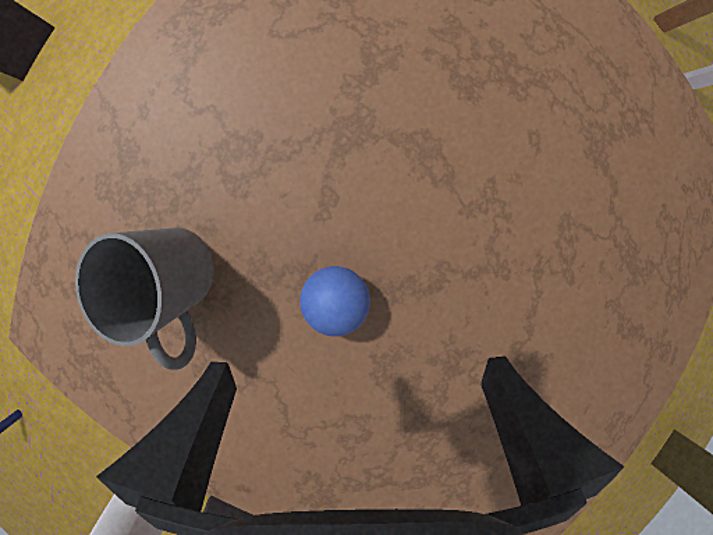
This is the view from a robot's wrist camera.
At what distance from the camera does the mug @ (132, 291) appear (centimeters)? Tell me briefly.
The mug @ (132, 291) appears at a camera distance of 24.3 cm.
Depth of the ball @ (334, 301) from the viewer (centimeters)? Tell me briefly.
Along the camera's viewing axis, the ball @ (334, 301) is 23.8 cm out.
The spot at (16, 145) nearer to the lens than the spot at (337, 484)?
No
Distance, the mug @ (132, 291) to the ball @ (334, 301) (centimeters)? Tell me briefly.
The estimated distance from the ball @ (334, 301) to the mug @ (132, 291) is 18.0 cm.
From this vantage point, how far off is the spot at (397, 298) (centimeters)? Tell me briefly.
The camera is separated from the spot at (397, 298) by 30.0 cm.
